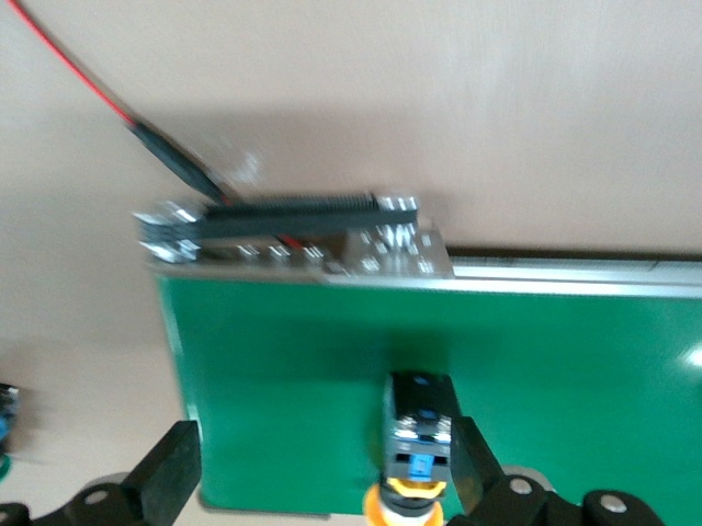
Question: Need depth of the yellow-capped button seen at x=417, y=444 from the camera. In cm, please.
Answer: 17.0 cm.

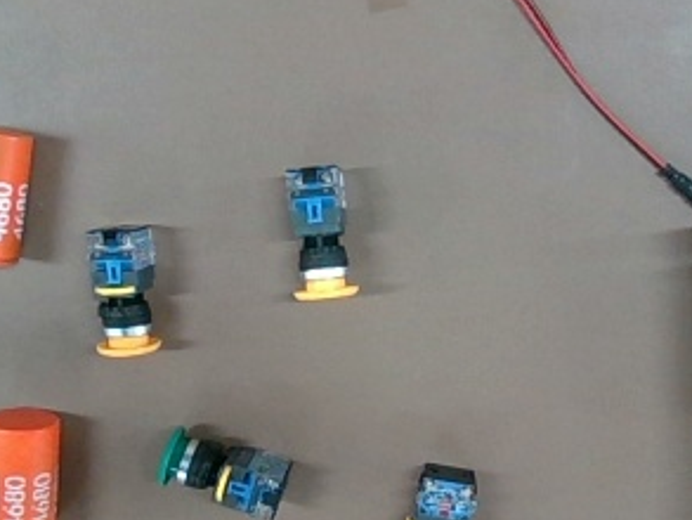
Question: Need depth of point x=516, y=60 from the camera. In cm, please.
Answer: 54.4 cm.

